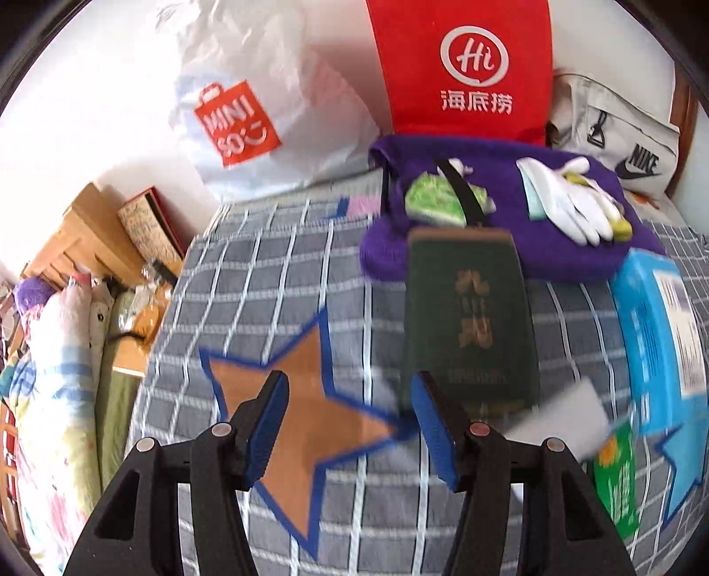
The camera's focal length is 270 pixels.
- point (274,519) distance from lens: 150 mm
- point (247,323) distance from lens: 243 mm
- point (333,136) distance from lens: 266 mm
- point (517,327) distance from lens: 131 mm
